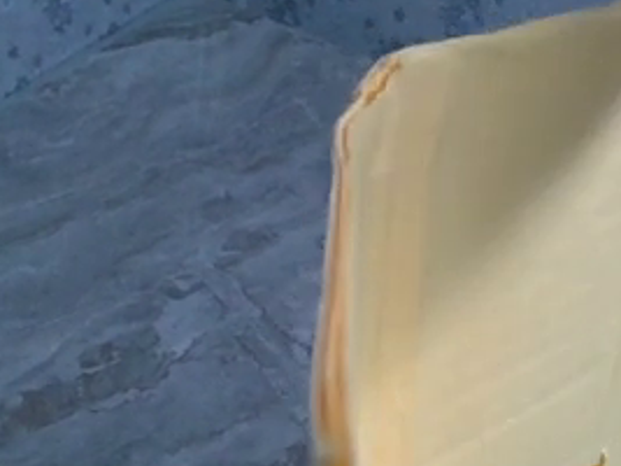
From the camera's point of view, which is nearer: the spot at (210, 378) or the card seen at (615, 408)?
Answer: the card seen at (615, 408)
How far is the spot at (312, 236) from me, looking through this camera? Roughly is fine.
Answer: about 0.62m
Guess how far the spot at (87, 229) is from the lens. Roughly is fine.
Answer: about 0.60m
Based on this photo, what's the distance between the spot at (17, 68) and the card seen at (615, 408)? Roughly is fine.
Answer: about 0.67m
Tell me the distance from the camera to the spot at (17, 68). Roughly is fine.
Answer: about 0.73m
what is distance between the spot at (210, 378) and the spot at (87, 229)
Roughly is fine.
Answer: about 0.15m
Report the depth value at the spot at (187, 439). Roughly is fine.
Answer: about 0.48m
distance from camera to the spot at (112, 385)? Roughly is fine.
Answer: about 0.50m
